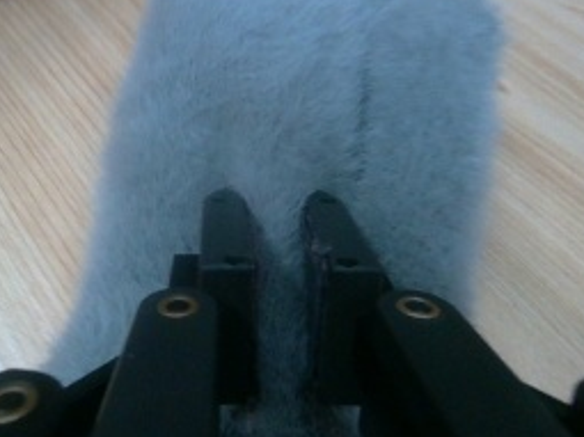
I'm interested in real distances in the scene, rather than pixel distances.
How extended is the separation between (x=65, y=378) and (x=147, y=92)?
76mm

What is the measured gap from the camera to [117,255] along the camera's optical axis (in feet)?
0.335

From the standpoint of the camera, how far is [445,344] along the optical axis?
66mm

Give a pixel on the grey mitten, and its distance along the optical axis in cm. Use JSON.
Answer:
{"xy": [308, 83], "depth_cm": 13.3}

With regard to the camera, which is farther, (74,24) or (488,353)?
(74,24)

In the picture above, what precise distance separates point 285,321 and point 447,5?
12.3 cm

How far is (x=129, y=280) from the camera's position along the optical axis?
98mm

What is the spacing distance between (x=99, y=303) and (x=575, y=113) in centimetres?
14.7

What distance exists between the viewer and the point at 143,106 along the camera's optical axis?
0.127m

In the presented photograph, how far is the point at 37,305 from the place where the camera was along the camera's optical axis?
0.113 metres

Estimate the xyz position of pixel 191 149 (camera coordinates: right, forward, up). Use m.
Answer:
(-0.025, 0.118, 0.017)

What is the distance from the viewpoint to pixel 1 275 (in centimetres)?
11.5

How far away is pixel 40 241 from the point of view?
0.120 meters

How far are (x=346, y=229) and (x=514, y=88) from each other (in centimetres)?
10.2

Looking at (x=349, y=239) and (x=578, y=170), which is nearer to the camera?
(x=349, y=239)

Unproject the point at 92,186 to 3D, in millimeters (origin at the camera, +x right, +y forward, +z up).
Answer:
(-53, 127, 9)

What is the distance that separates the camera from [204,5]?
0.490ft

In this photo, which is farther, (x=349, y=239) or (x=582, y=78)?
(x=582, y=78)
